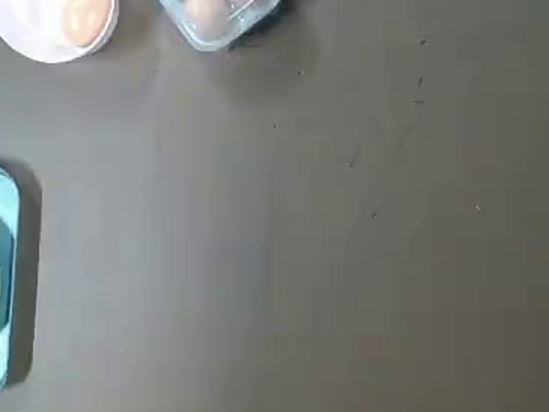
<question>Estimate the camera's range to the spot at (142, 372). Answer in a sentence.</question>
<answer>I'd estimate 24.3 inches.</answer>
<question>How distant is the spot at (142, 372) from the spot at (285, 346)? Tell me briefly.</question>
<answer>6.1 inches or so.</answer>
<question>In three-dimensional space, how far apart are the spot at (530, 406) and the spot at (2, 390)? Tell me briefly.</question>
<answer>Around 22.4 inches, point to point.</answer>
<question>Report the depth value at the spot at (306, 27). Tell me briefly.</question>
<answer>Roughly 22.7 inches.</answer>
